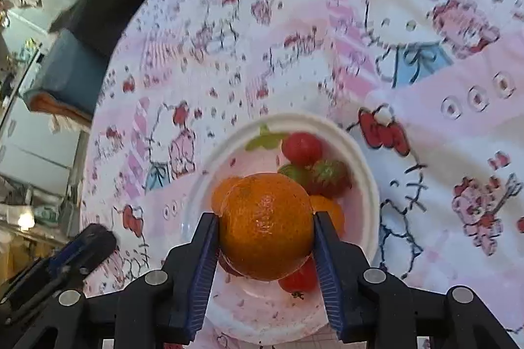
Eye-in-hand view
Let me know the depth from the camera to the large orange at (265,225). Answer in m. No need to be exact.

~0.10 m

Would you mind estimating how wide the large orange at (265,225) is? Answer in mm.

~35 mm

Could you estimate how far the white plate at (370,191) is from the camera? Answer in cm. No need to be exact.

~19 cm

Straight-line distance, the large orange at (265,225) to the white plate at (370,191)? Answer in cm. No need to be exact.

~11 cm

